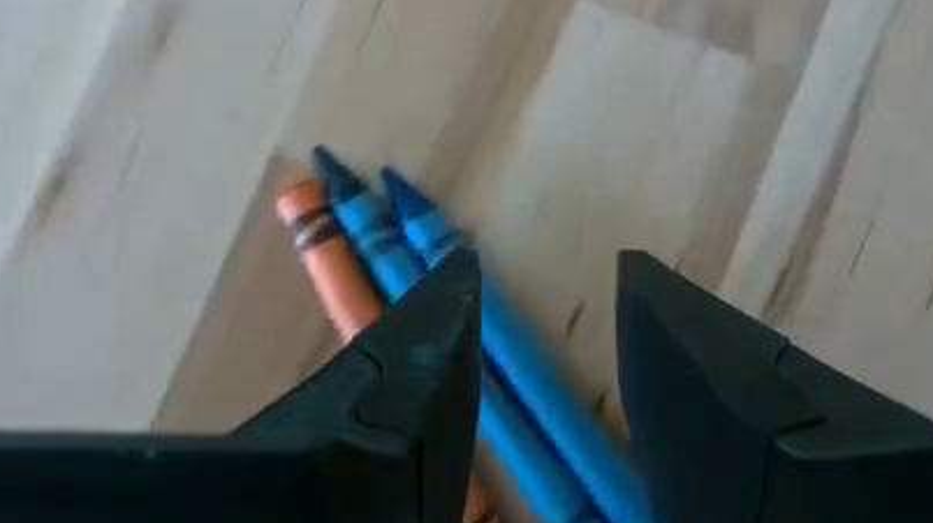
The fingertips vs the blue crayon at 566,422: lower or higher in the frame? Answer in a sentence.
In the frame, the fingertips appear higher than the blue crayon at 566,422.

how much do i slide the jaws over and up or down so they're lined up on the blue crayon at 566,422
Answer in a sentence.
Lining the jaws up with the blue crayon at 566,422 requires a translation of 3 mm to the right and 31 mm down.

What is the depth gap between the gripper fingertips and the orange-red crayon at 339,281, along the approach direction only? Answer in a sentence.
Ignoring sideways offset, the orange-red crayon at 339,281 is ahead of the fingertips along the gripper's pointing direction by 24 mm.

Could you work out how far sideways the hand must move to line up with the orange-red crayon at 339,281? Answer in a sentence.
Lining my fingers up with the orange-red crayon at 339,281 takes a sideways move of 37 mm to the left.

